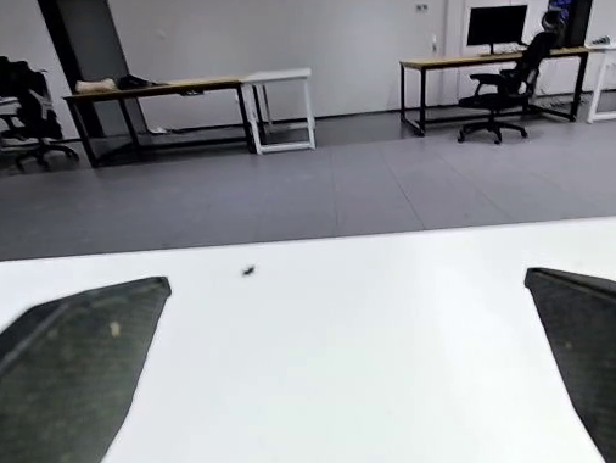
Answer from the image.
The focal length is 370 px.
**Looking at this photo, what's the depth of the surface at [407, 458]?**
around 200 millimeters

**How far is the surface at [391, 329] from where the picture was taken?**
around 302 millimeters

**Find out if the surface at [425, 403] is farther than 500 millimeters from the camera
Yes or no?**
no

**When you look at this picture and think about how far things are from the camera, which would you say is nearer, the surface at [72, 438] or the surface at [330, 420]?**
the surface at [72, 438]

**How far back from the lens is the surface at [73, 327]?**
around 61 millimeters

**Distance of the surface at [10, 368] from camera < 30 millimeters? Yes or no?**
no

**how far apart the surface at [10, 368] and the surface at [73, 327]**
around 14 millimeters

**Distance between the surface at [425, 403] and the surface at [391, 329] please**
around 77 millimeters

